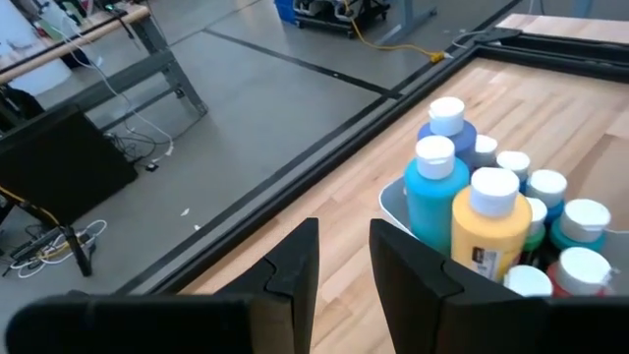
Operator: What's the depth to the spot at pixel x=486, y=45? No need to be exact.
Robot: 59 cm
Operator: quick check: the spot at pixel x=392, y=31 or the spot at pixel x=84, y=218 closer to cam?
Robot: the spot at pixel x=84, y=218
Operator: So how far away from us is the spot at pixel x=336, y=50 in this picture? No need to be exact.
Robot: 279 cm
